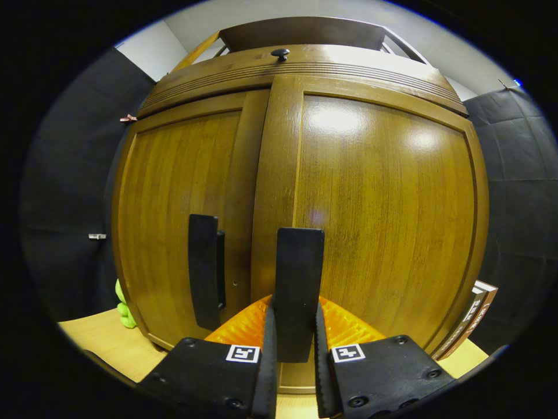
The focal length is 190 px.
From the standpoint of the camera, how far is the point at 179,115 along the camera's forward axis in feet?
0.694

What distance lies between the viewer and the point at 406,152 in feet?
0.469

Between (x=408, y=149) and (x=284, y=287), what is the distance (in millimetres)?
178

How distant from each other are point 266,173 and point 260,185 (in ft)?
0.042

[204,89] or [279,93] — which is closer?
[279,93]

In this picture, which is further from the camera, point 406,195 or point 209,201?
point 209,201

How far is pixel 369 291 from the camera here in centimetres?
14.5

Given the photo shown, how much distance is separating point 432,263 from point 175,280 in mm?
303

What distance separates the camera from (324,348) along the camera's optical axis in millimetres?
60

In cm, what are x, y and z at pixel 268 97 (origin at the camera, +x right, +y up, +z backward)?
(-1.6, 15.2, -18.7)

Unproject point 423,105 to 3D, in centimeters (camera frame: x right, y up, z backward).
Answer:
(16.2, 14.0, -13.3)

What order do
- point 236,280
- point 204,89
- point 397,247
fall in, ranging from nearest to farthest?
point 397,247, point 236,280, point 204,89

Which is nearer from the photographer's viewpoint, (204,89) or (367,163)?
(367,163)

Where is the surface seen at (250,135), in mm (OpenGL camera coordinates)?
(-33, 92, -188)

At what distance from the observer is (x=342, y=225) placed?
0.153 meters

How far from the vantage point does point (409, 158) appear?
142mm

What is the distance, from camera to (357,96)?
147 mm

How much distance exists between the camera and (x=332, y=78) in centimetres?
15.1

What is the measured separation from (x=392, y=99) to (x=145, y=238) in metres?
0.366

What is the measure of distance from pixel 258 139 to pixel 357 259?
16.6 cm

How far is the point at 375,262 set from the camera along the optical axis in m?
0.145

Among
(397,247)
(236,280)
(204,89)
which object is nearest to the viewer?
(397,247)

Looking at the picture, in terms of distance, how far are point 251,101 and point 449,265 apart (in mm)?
312
